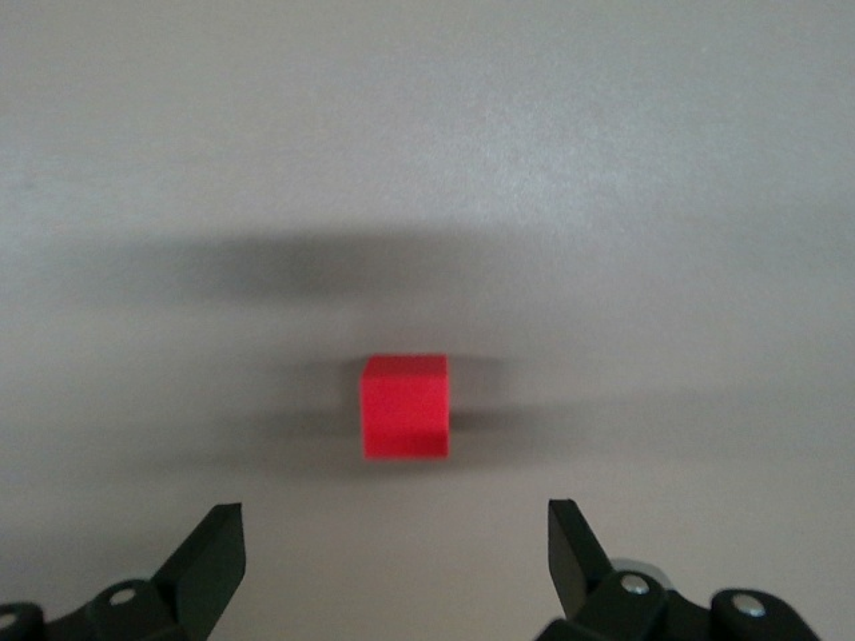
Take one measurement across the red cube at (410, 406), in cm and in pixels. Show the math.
Physical size ≈ 3.3 cm
Edges: (361, 406), (448, 406)
Size in the image = 448 - 361 = 87 px
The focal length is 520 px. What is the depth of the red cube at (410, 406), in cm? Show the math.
Distance from the camera = focal length × physical size / size in the image = 520 × 3.3 / 87 = 19.7 cm
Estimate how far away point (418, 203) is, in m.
0.216
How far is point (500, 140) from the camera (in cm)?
21.0
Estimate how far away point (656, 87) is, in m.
0.205
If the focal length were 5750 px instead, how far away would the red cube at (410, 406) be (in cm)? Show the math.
Distance from the camera = focal length × physical size / size in the image = 5750 × 3.3 / 87 = 218.1 cm
